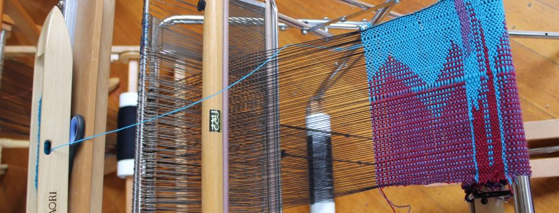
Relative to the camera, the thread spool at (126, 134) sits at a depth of 100.8 cm.
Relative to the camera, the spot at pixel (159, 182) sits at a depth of 73.2 cm.
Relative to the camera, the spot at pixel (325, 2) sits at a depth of 113.2 cm.
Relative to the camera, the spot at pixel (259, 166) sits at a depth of 76.4 cm.
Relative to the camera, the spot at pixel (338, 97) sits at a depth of 74.6 cm.
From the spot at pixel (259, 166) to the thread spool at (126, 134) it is 31.1 cm.
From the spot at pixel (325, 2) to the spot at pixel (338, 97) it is 41.6 cm.
